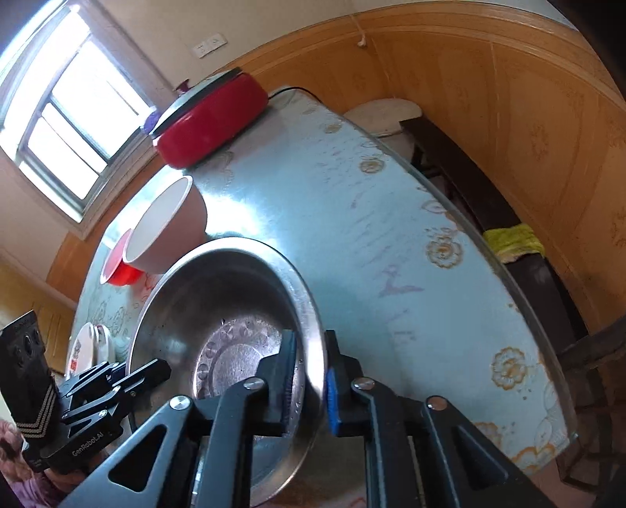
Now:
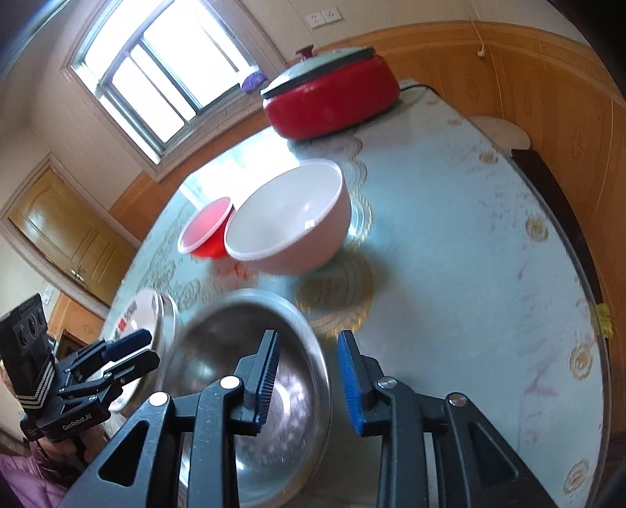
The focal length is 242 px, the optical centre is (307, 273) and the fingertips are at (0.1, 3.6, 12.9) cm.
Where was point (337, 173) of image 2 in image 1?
[187, 180]
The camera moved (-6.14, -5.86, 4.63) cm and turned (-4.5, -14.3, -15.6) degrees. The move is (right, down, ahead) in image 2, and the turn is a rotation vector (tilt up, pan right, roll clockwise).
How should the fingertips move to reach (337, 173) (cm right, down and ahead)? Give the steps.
Match in image 1: (187, 180)
Lens distortion: too large to triangulate
Depth by eye ≈ 19.7 cm
Right of the camera ≈ 2.6 cm
Down from the camera ≈ -8.7 cm
Offset = (right, down, depth) - fingertips = (2.6, -8.7, 19.7) - (0.1, 3.6, 12.9) = (2.5, -12.3, 6.8) cm
Is that point where the fingertips would close? no
